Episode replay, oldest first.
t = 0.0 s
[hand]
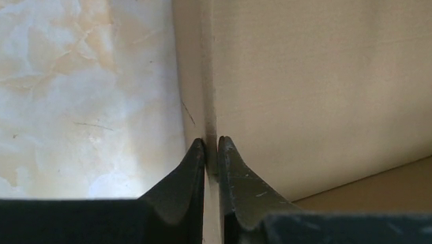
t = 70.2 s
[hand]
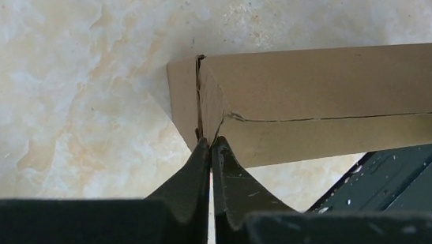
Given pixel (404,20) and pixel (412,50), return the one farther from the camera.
Of pixel (404,20) and pixel (412,50), the one with the larger depth is pixel (404,20).
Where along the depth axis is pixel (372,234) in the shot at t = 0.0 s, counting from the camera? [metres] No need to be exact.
The camera is separated from pixel (372,234) in the shot at t = 0.0 s by 0.03m.
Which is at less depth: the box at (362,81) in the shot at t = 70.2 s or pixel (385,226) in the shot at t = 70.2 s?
Comparing the box at (362,81) in the shot at t = 70.2 s with pixel (385,226) in the shot at t = 70.2 s, the nearer to the camera is pixel (385,226) in the shot at t = 70.2 s.
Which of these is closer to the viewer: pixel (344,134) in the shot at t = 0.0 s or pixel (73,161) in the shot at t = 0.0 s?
Of pixel (344,134) in the shot at t = 0.0 s and pixel (73,161) in the shot at t = 0.0 s, the one in front from the camera's view is pixel (73,161) in the shot at t = 0.0 s.
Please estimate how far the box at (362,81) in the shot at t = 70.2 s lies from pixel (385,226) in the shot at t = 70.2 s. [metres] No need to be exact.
The distance from the box at (362,81) in the shot at t = 70.2 s to pixel (385,226) in the shot at t = 70.2 s is 0.14m.
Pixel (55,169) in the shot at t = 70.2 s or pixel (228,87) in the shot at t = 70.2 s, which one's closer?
Of the two, pixel (228,87) in the shot at t = 70.2 s and pixel (55,169) in the shot at t = 70.2 s, the one nearest the camera is pixel (228,87) in the shot at t = 70.2 s.
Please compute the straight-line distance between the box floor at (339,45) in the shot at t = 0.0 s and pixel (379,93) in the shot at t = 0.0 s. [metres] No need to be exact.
Pixel (379,93) in the shot at t = 0.0 s lies at a distance from the box floor at (339,45) in the shot at t = 0.0 s of about 0.06m.
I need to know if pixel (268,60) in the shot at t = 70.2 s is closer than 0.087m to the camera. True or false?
false
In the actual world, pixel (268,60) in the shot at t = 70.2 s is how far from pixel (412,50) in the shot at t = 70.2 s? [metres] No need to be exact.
In the real scene, pixel (268,60) in the shot at t = 70.2 s and pixel (412,50) in the shot at t = 70.2 s are separated by 0.08m, point to point.
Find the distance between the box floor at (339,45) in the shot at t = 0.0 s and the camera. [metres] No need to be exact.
The camera sees the box floor at (339,45) in the shot at t = 0.0 s at a depth of 0.21m.
